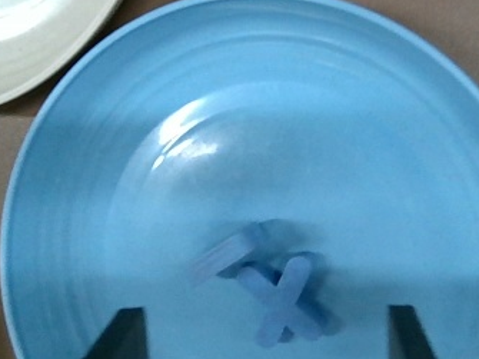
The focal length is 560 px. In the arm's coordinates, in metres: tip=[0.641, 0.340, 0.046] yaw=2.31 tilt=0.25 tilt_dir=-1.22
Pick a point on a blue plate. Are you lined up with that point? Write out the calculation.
Blue plate: at (289, 110)
Going straight down, the gripper lands at: (294, 288)
Offset right in the picture ~ -0.004 m
Offset up in the picture ~ 0.064 m
Picture right, in the arm's axes = (cos(yaw), sin(yaw)) = (cos(2.31), sin(2.31)) = (-0.674, 0.739)
Picture up, in the arm's axes = (-sin(yaw), cos(yaw)) = (-0.739, -0.674)
Move = offset right * picture right + offset up * picture up = -0.004 * (-0.674, 0.739) + 0.064 * (-0.739, -0.674) = (-0.045, -0.046) m
Target = tip + move = (0.641, 0.340) + (-0.045, -0.046) = (0.596, 0.294) m
Length of the move = sqrt((-0.045)**2 + (-0.046)**2) = 0.064 m
Lined up (within 0.02 m)? 0.064 >= 0.02, so no
